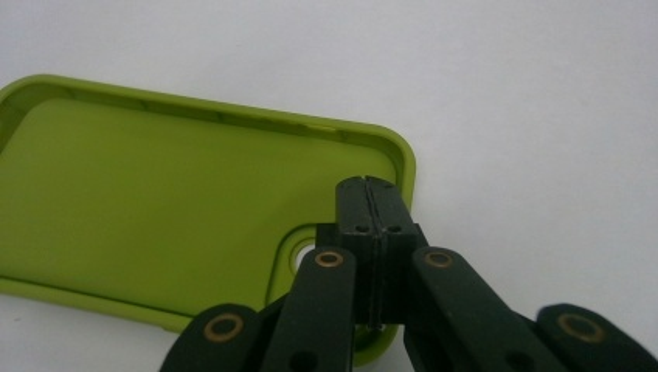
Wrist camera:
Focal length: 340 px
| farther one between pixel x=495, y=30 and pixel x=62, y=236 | Pixel x=495, y=30 |
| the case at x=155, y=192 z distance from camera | 0.119 m |
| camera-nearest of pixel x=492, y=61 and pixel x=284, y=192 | Pixel x=284, y=192 |
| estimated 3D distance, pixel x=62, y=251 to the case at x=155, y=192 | 0.034 m |
